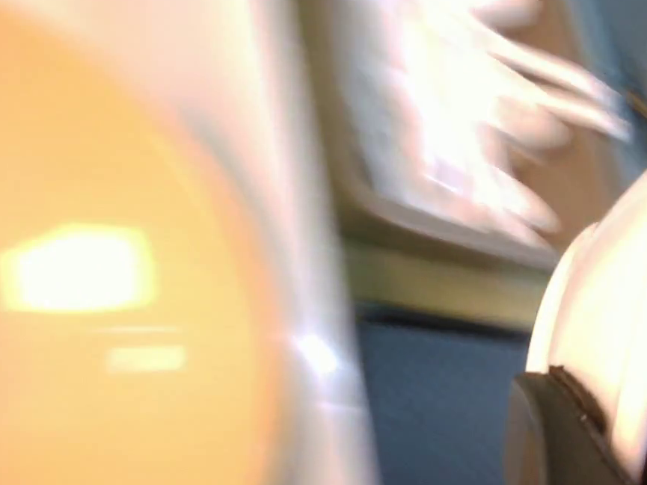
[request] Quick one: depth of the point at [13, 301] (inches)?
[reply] 10.1 inches
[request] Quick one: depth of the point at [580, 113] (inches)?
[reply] 20.5 inches
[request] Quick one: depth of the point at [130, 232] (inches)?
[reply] 10.3 inches
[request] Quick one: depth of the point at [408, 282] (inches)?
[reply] 18.9 inches
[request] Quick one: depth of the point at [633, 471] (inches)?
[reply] 3.6 inches
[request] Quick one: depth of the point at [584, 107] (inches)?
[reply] 20.5 inches
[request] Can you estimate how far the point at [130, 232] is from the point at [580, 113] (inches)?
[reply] 15.2 inches
